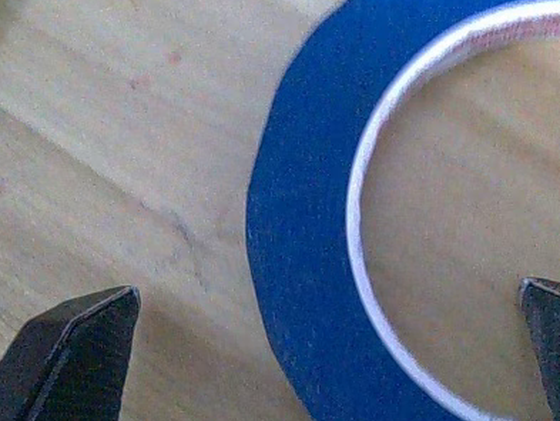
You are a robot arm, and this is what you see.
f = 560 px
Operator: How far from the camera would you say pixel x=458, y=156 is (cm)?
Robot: 11.4 cm.
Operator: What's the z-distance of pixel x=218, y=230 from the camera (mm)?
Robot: Looks like 116 mm.
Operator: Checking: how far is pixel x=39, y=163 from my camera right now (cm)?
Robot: Pixel x=39, y=163 sits about 12.2 cm away.
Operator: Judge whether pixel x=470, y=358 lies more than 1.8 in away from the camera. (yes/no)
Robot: Yes.
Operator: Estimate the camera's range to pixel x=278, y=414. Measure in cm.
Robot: That's 10.8 cm.
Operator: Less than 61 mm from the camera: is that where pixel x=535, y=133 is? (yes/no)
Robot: No.
